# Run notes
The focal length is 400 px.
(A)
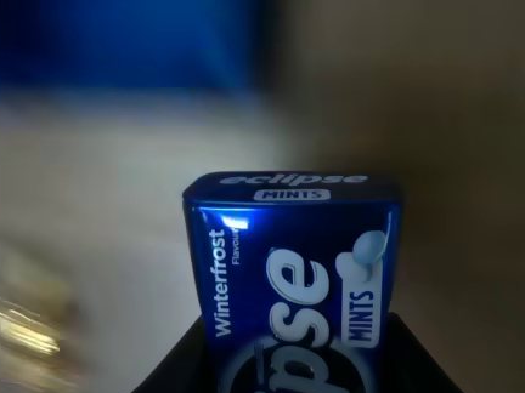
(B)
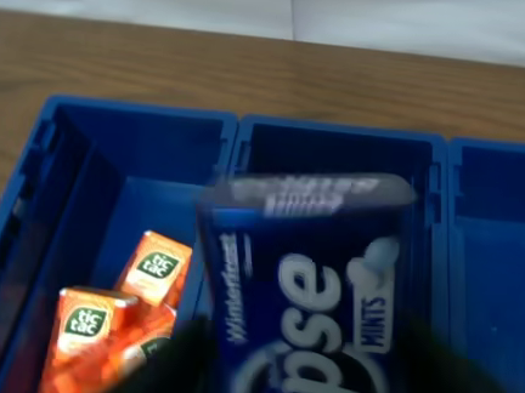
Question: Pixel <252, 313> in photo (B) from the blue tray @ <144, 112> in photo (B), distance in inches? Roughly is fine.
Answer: approx 6 inches

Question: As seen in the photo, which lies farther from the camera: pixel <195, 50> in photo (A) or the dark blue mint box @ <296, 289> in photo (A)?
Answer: Pixel <195, 50> in photo (A) is further.

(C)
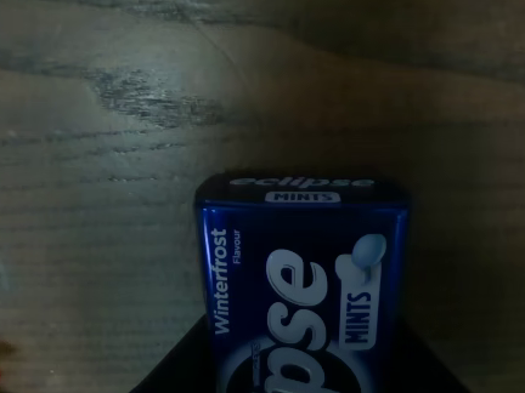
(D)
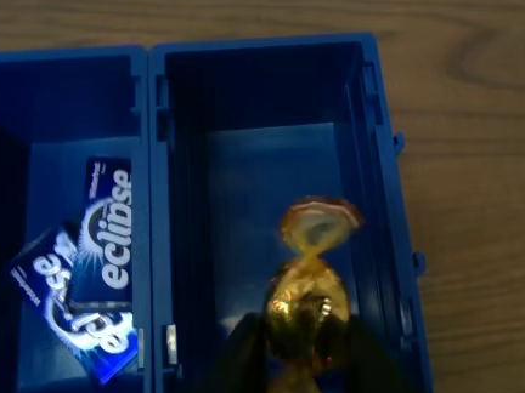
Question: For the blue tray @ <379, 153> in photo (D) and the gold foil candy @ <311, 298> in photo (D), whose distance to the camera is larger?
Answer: Looks like the blue tray.

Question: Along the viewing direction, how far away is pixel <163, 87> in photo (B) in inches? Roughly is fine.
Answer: Depth: 13 inches.

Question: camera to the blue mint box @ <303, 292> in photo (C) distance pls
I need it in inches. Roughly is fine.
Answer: Depth: 3 inches.

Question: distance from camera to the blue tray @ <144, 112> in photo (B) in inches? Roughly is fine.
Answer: 8 inches or so.

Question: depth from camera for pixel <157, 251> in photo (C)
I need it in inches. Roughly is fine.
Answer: Roughly 4 inches.

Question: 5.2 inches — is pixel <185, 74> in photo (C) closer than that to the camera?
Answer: yes

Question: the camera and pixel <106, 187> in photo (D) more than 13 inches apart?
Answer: no

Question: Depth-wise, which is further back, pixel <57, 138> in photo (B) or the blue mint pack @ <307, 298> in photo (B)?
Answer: Farther: pixel <57, 138> in photo (B)

